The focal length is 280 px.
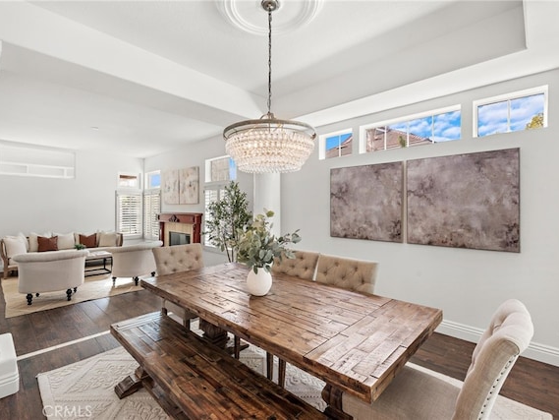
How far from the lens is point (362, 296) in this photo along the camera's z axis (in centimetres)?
220

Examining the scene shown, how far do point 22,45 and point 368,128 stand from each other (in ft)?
11.8

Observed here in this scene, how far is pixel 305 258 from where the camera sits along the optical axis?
291 centimetres

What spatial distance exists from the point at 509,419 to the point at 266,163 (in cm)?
248

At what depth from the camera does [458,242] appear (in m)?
3.08

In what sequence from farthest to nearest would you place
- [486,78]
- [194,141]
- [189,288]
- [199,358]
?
[194,141], [486,78], [189,288], [199,358]

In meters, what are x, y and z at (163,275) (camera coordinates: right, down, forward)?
(-1.13, 0.64, 2.71)

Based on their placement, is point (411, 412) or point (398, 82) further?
point (398, 82)

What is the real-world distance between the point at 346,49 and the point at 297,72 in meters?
0.61

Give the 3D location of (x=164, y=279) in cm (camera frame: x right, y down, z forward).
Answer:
(-106, 64, 256)

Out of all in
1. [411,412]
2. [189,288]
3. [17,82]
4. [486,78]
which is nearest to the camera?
[411,412]

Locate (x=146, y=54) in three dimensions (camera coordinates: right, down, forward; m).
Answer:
(-1.28, -1.50, 2.69)

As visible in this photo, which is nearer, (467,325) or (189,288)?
(189,288)

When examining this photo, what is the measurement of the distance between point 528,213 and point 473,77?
54.7 inches

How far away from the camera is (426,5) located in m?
2.15

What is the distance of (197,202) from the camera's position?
626cm

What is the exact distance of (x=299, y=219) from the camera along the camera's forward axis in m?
4.50

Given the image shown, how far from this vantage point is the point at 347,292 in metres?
2.30

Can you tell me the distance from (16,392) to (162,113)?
12.5 ft

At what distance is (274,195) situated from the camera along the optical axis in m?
4.60

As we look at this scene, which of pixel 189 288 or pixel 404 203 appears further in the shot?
pixel 404 203

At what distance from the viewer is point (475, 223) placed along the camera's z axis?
2.98 meters

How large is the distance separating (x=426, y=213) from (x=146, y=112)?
14.0ft
